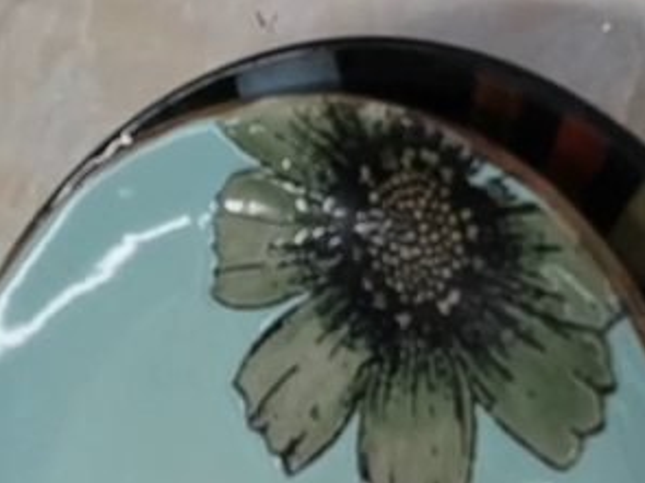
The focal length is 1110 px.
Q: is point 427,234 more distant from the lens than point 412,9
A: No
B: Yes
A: A
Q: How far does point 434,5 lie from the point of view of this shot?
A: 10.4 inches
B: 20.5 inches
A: A
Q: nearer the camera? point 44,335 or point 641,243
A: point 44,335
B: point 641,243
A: B
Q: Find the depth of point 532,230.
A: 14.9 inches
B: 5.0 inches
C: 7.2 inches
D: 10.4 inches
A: C
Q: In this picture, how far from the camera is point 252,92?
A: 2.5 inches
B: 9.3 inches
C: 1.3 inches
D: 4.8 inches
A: B
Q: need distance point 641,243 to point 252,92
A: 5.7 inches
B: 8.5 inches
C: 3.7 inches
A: C
